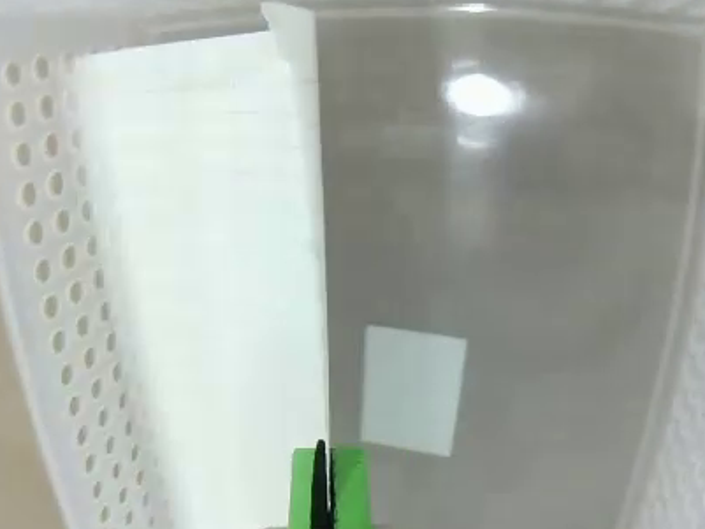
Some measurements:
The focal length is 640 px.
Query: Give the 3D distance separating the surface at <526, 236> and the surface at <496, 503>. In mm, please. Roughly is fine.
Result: 109 mm
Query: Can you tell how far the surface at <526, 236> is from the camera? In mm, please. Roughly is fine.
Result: 197 mm
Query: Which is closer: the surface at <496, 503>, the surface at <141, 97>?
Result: the surface at <141, 97>
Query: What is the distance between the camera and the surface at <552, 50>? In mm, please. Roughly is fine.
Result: 175 mm
